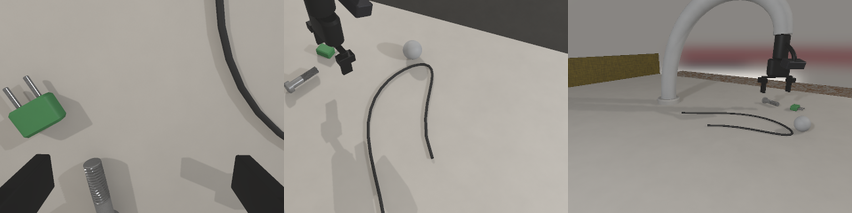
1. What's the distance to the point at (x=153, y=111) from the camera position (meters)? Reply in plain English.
The point at (x=153, y=111) lies at roughly 0.163 m from the camera.
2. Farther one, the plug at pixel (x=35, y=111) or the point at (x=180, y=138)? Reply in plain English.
Of the plug at pixel (x=35, y=111) and the point at (x=180, y=138), the one with the larger depth is the point at (x=180, y=138).
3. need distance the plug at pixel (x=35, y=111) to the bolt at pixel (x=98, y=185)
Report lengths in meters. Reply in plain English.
The distance of the plug at pixel (x=35, y=111) from the bolt at pixel (x=98, y=185) is about 0.080 m.
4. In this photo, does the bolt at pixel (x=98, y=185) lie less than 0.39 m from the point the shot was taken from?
Yes.
